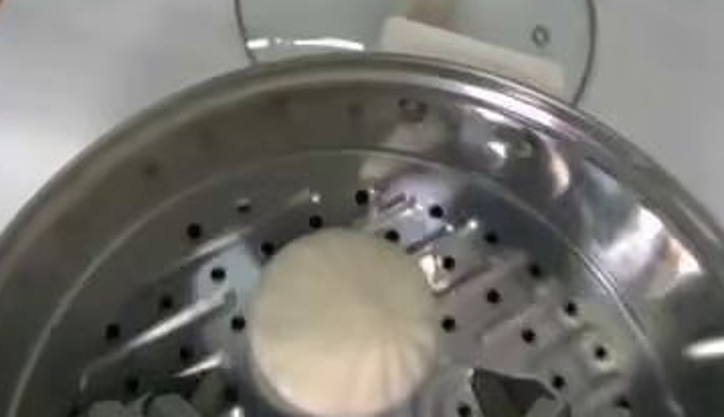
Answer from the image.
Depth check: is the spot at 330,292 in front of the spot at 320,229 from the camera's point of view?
yes
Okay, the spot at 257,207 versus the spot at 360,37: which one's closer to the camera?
the spot at 257,207
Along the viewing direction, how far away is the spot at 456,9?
20.2 inches
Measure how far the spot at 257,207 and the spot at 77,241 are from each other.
3.2 inches
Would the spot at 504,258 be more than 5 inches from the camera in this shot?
yes
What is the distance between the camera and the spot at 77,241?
9.5 inches
